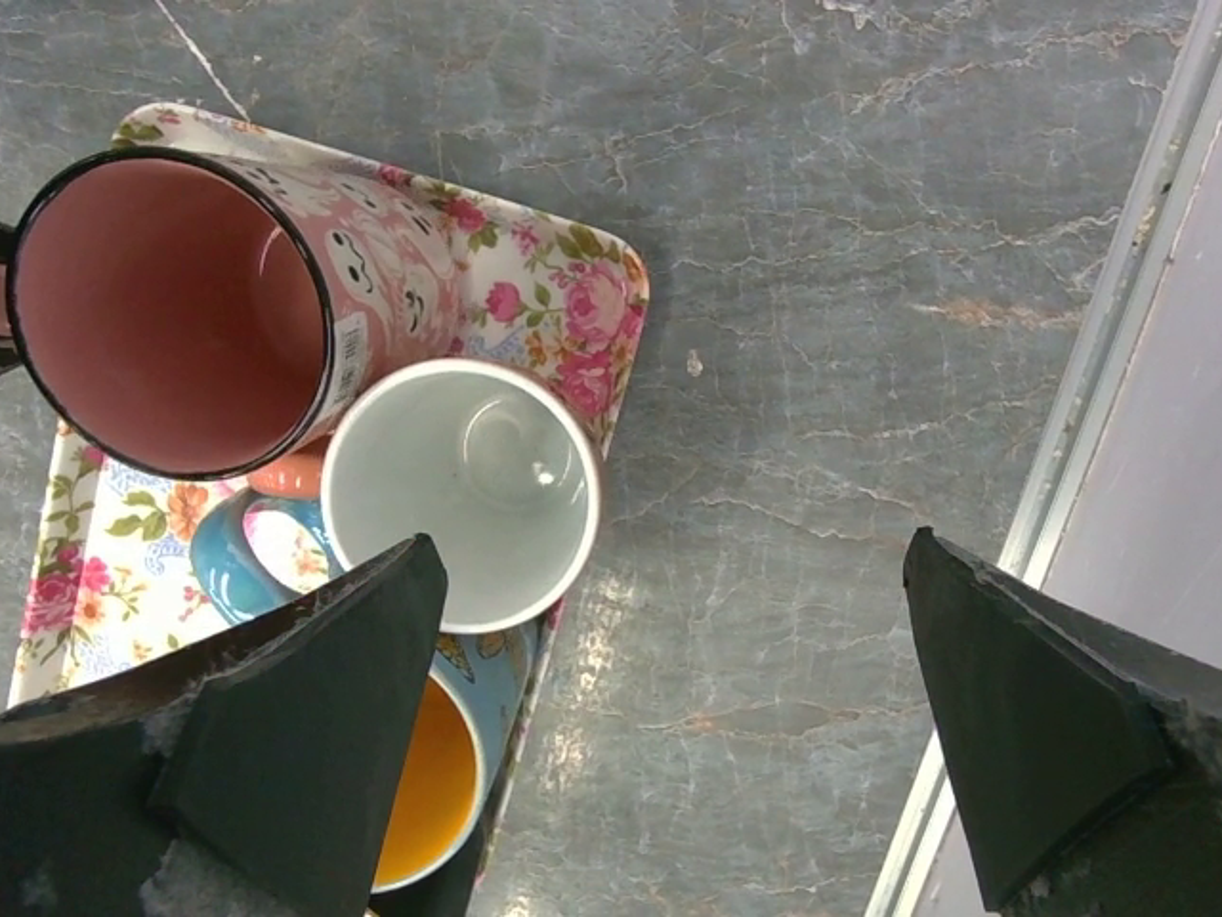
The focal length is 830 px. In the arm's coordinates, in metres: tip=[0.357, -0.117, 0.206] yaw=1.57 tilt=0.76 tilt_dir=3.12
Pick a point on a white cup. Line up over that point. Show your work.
White cup: pixel (463, 463)
Going straight down, the gripper lands at: (666, 439)
Offset right in the picture ≈ -0.080 m
Offset up in the picture ≈ -0.007 m
Picture right, in the arm's axes = (cos(yaw), sin(yaw)) = (cos(1.57), sin(1.57)) = (0.001, 1.000)
Picture up, in the arm's axes = (-sin(yaw), cos(yaw)) = (-1.000, 0.001)
Move = offset right × picture right + offset up × picture up = -0.080 × (0.001, 1.000) + (-0.007) × (-1.000, 0.001) = (0.007, -0.080) m
Target = tip + move = (0.357, -0.117) + (0.007, -0.080) = (0.364, -0.197) m
Length of the move = √(0.007² + (-0.080)²) = 0.080 m
Lined up already (within 0.02 m)? 0.080 ≥ 0.02, so no
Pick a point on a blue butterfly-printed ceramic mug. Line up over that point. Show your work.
Blue butterfly-printed ceramic mug: pixel (480, 660)
Going straight down, the gripper lands at: (666, 439)
Offset right in the picture ≈ -0.059 m
Offset up in the picture ≈ -0.059 m
Picture right, in the arm's axes = (cos(yaw), sin(yaw)) = (cos(1.57), sin(1.57)) = (0.001, 1.000)
Picture up, in the arm's axes = (-sin(yaw), cos(yaw)) = (-1.000, 0.001)
Move = offset right × picture right + offset up × picture up = -0.059 × (0.001, 1.000) + (-0.059) × (-1.000, 0.001) = (0.059, -0.059) m
Target = tip + move = (0.357, -0.117) + (0.059, -0.059) = (0.416, -0.176) m
Length of the move = √(0.059² + (-0.059)²) = 0.083 m
Lined up already (within 0.02 m)? 0.083 ≥ 0.02, so no
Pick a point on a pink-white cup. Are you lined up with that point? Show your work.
Pink-white cup: pixel (231, 285)
Going straight down, the gripper lands at: (666, 439)
Offset right in the picture ≈ -0.152 m
Offset up in the picture ≈ 0.059 m
Picture right, in the arm's axes = (cos(yaw), sin(yaw)) = (cos(1.57), sin(1.57)) = (0.001, 1.000)
Picture up, in the arm's axes = (-sin(yaw), cos(yaw)) = (-1.000, 0.001)
Move = offset right × picture right + offset up × picture up = -0.152 × (0.001, 1.000) + 0.059 × (-1.000, 0.001) = (-0.059, -0.152) m
Target = tip + move = (0.357, -0.117) + (-0.059, -0.152) = (0.298, -0.269) m
Length of the move = √((-0.059)² + (-0.152)²) = 0.163 m
Lined up (within 0.02 m)? 0.163 ≥ 0.02, so no
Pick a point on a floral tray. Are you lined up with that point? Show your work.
Floral tray: pixel (552, 276)
Going straight down, the gripper lands at: (666, 439)
Offset right in the picture ≈ -0.046 m
Offset up in the picture ≈ 0.066 m
Picture right, in the arm's axes = (cos(yaw), sin(yaw)) = (cos(1.57), sin(1.57)) = (0.001, 1.000)
Picture up, in the arm's axes = (-sin(yaw), cos(yaw)) = (-1.000, 0.001)
Move = offset right × picture right + offset up × picture up = -0.046 × (0.001, 1.000) + 0.066 × (-1.000, 0.001) = (-0.066, -0.046) m
Target = tip + move = (0.357, -0.117) + (-0.066, -0.046) = (0.291, -0.163) m
Length of the move = √((-0.066)² + (-0.046)²) = 0.080 m
Lined up (within 0.02 m)? 0.080 ≥ 0.02, so no
